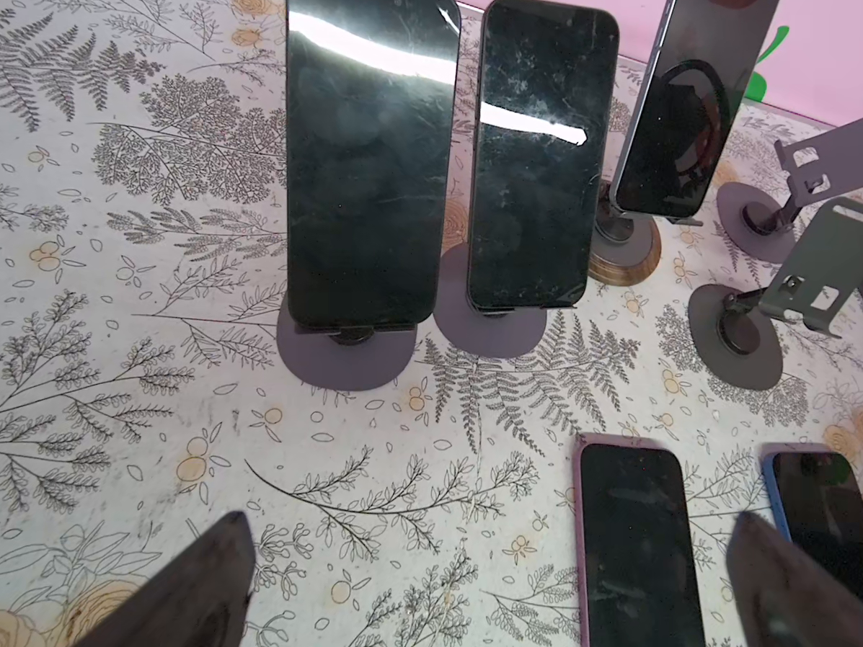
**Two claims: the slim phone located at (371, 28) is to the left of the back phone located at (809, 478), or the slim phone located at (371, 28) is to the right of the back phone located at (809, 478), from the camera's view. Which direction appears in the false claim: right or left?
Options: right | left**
right

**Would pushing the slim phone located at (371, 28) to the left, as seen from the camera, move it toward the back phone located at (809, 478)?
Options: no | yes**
no

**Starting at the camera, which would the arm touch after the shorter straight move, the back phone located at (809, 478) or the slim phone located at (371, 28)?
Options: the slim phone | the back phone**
the slim phone

